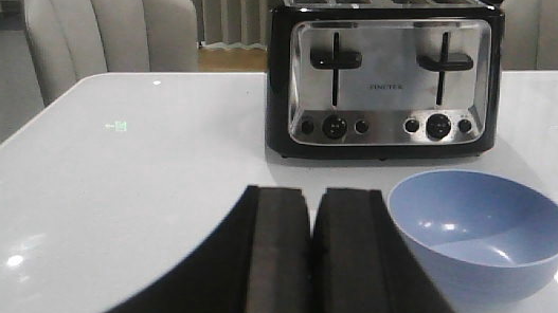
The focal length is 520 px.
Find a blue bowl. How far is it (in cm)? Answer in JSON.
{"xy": [486, 236], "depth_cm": 43.9}
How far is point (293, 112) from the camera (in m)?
0.563
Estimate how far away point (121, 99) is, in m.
0.783
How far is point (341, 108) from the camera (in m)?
0.567
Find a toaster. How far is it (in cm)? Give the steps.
Position in the image: (384, 68)
Edges: (268, 69), (499, 73)
Size in pixels = √((499 − 268)² + (73 − 69)²) = 231 px
Actual size ≈ 24.9 cm
Distance from the camera = focal length × actual size / size in pixels = 520 × 24.9 / 231 = 56.1 cm
